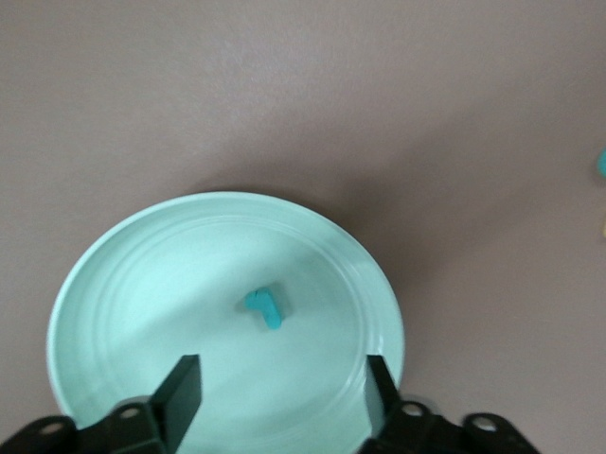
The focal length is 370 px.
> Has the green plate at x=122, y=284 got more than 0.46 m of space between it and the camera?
no
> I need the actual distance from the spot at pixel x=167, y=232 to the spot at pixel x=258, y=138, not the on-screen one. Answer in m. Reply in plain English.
0.072 m
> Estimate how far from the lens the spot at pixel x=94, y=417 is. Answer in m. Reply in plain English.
0.212 m.
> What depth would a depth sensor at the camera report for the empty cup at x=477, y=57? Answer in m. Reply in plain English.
I can't find the empty cup in this picture.
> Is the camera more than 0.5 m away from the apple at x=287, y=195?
This photo doesn't show any apple.
